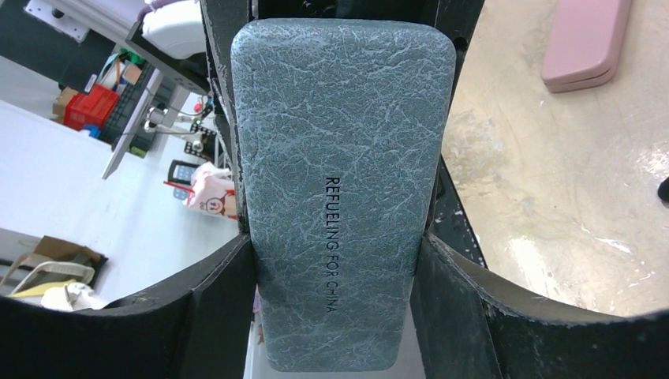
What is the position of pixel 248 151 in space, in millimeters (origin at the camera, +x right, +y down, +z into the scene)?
(-29, -13, 107)

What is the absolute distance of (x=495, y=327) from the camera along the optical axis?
2.64 inches

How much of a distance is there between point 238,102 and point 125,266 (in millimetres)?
2741

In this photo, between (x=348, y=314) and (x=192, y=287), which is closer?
(x=192, y=287)

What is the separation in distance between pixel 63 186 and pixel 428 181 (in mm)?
2988

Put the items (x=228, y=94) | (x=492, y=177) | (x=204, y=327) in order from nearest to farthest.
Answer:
(x=204, y=327) < (x=228, y=94) < (x=492, y=177)

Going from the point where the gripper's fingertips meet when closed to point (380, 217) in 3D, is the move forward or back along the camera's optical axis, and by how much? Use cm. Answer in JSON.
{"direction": "back", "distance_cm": 3.0}

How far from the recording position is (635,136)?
328 millimetres

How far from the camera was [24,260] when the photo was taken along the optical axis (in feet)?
6.899

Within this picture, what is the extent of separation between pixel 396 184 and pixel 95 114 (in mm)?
3276

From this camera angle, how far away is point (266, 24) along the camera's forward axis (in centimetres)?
9.5

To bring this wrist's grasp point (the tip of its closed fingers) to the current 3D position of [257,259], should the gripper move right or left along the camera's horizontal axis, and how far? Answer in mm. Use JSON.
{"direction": "left", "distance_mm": 29}

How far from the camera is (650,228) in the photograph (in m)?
0.293

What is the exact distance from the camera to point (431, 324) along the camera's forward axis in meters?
0.113

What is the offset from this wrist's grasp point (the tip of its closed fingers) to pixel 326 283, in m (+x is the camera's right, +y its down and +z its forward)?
(-0.004, 0.008, -0.017)

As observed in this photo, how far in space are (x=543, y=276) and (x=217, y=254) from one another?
0.346 metres

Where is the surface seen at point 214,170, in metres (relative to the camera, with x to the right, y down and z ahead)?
(-0.303, -0.056, 0.823)

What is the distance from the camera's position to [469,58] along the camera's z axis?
21.60 inches

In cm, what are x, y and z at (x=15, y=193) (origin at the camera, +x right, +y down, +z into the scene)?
(-209.2, -0.8, 217.6)

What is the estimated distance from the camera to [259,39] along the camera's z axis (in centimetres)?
9.3

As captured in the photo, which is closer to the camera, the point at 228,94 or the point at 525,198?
the point at 228,94

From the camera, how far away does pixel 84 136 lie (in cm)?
261.7

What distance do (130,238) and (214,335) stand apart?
9.278 ft

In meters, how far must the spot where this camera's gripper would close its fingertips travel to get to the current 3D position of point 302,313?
0.028

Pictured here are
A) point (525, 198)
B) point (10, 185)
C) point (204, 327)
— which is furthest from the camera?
point (10, 185)

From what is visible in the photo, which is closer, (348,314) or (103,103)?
(348,314)

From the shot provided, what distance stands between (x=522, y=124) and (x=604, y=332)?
0.445 metres
